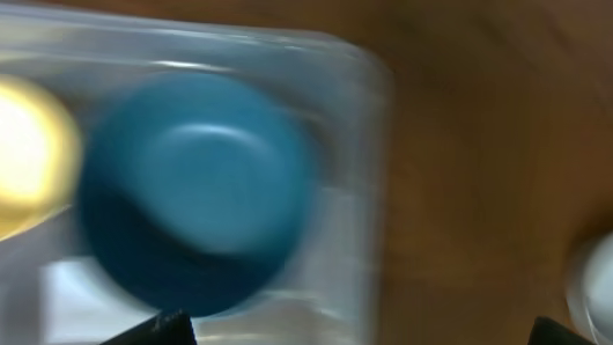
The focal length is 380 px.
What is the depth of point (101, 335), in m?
0.334
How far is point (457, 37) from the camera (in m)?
0.379
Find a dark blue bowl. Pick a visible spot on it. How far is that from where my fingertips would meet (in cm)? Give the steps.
Where the fingertips would meet: at (354, 344), depth ≈ 9.5 cm
Dark blue bowl: at (198, 185), depth ≈ 31.9 cm
Forward = object depth - fingertip depth = 31.9 - 9.5 = 22.4 cm
Right of the fingertips ≈ -13.3 cm
Down from the fingertips ≈ -5.3 cm
Total distance = √(forward² + right² + down²) = √(22.4² + (-13.3)² + (-5.3)²) = 26.6 cm
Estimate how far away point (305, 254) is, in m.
0.360
